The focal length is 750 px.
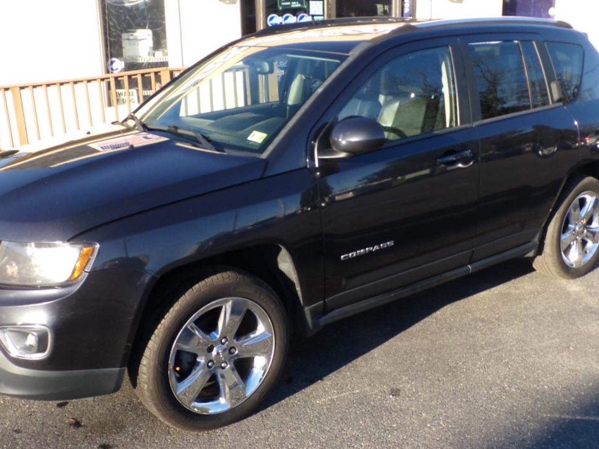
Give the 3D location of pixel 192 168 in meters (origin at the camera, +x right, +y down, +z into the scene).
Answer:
(-0.50, -0.26, 3.51)

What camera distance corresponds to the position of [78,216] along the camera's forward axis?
3.15 meters

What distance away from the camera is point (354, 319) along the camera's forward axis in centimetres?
482

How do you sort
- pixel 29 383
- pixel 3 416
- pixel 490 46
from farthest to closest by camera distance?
1. pixel 490 46
2. pixel 3 416
3. pixel 29 383

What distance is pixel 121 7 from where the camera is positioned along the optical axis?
962cm

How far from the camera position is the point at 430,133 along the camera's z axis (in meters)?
4.18

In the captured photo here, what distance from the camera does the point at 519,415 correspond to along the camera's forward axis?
12.0 feet

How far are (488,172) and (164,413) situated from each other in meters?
2.31

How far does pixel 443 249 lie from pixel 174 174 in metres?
1.71

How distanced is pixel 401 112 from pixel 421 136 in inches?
6.8

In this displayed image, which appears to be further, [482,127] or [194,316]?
[482,127]

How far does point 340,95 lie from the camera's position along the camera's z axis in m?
3.84

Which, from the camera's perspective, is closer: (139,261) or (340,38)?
(139,261)

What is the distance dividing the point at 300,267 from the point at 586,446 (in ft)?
5.05

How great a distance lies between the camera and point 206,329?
3557 mm

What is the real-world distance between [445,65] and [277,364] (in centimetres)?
198

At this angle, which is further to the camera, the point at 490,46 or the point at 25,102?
the point at 25,102

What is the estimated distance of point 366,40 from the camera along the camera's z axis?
13.5 feet

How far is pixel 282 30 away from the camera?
192 inches

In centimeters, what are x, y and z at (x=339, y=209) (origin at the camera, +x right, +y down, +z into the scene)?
(20, -7, 374)

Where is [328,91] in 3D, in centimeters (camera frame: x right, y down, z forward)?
(15, -68, 382)

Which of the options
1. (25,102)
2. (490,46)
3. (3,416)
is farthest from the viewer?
(25,102)

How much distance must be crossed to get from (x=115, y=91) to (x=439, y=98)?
4.86 meters
